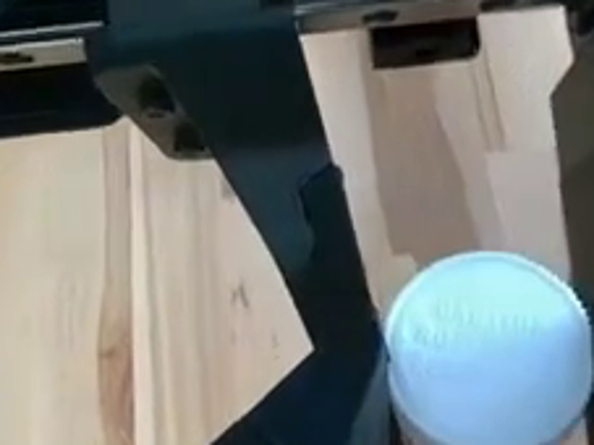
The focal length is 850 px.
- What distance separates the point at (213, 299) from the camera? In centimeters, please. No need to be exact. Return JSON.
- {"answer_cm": 40}
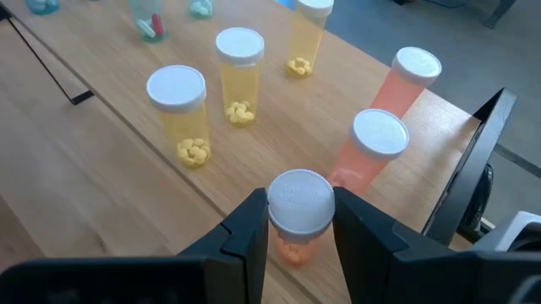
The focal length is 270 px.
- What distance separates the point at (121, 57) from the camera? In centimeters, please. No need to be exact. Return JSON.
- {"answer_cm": 22}
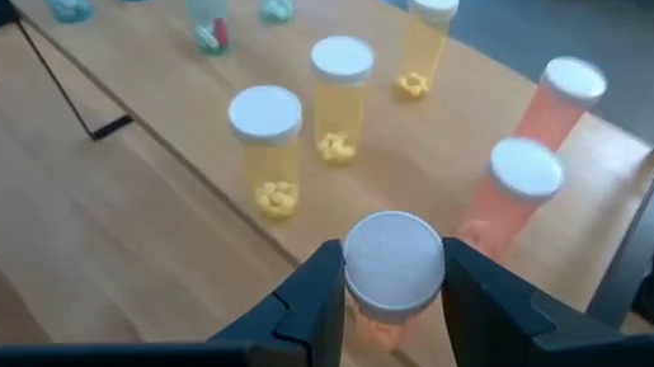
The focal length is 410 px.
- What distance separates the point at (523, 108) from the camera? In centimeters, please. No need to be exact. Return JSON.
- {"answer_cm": 25}
